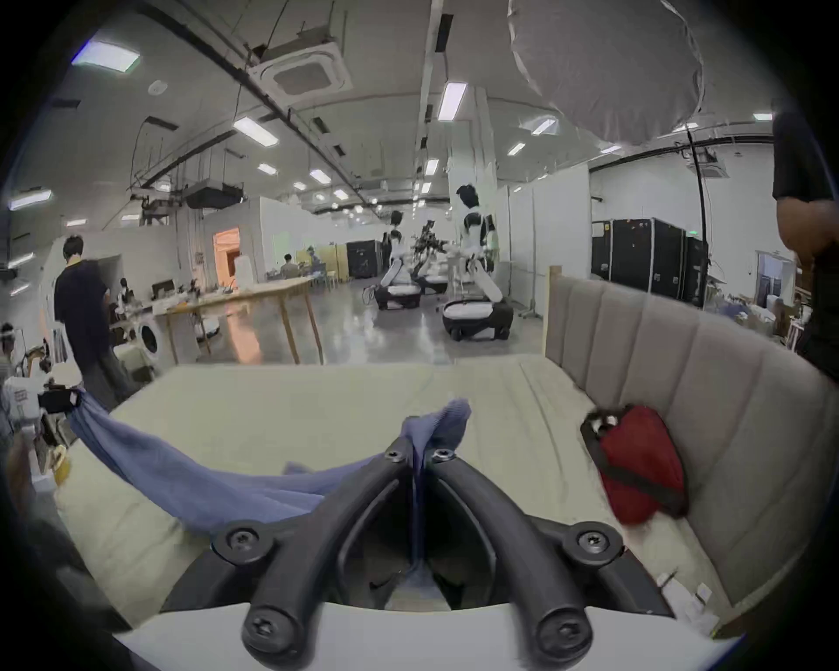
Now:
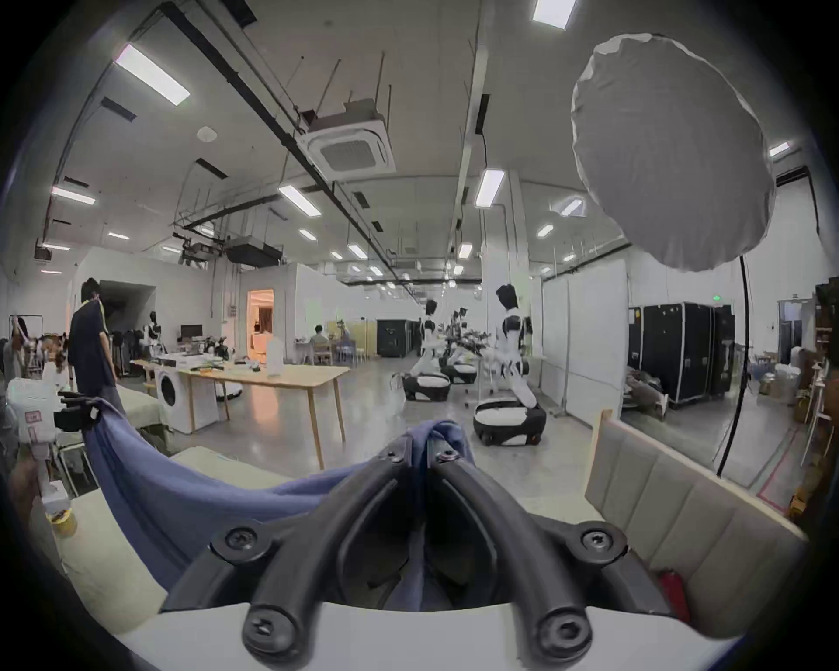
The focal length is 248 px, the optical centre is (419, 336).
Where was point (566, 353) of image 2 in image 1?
[533, 256]
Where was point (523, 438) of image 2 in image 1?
[491, 331]
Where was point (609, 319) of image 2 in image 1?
[571, 217]
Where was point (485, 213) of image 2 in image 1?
[450, 129]
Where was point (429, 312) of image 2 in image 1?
[394, 222]
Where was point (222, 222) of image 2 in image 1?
[178, 171]
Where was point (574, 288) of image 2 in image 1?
[538, 194]
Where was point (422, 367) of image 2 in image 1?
[392, 277]
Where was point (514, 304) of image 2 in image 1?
[475, 203]
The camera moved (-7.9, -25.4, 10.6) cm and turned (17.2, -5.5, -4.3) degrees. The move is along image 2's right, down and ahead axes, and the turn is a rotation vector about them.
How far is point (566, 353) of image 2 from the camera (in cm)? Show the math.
Match in image 1: (533, 256)
Lens distortion: too large to triangulate
Depth by eye ≈ 280.6 cm
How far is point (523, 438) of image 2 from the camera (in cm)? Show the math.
Match in image 1: (491, 331)
Lens distortion: too large to triangulate
Depth by eye ≈ 204.6 cm
